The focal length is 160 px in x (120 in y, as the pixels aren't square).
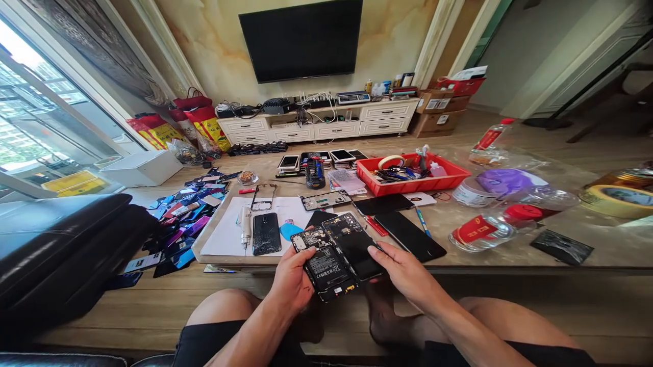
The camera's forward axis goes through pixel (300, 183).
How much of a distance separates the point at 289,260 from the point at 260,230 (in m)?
0.21

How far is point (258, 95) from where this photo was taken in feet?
5.62

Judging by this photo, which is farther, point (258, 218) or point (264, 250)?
point (258, 218)

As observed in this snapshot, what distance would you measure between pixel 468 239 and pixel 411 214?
0.439ft

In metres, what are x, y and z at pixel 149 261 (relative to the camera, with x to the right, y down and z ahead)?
(-0.822, 0.564, 0.864)

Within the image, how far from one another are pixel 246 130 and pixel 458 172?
182.0cm

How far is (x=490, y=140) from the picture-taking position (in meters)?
0.67

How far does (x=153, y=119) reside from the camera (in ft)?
5.06

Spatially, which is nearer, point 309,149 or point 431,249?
point 431,249

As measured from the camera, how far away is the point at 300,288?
10.43 inches

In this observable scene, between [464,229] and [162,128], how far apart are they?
93.84 inches

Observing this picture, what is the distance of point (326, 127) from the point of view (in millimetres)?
1769

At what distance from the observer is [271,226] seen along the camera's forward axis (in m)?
0.48

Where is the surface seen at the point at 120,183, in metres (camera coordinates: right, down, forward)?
(-1.795, -0.003, 1.585)

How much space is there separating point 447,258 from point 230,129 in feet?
6.83

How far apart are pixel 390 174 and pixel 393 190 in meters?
0.13

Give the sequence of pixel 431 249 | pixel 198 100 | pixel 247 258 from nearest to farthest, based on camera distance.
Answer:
pixel 247 258 → pixel 431 249 → pixel 198 100

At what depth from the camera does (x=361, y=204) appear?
66.7 cm

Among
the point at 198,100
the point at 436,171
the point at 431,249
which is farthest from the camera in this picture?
the point at 198,100

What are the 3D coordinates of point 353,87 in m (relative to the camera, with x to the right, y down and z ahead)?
(0.555, -1.306, 1.632)

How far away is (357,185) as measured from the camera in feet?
1.88

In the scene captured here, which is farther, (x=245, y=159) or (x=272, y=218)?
(x=245, y=159)

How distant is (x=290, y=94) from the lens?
175.5cm
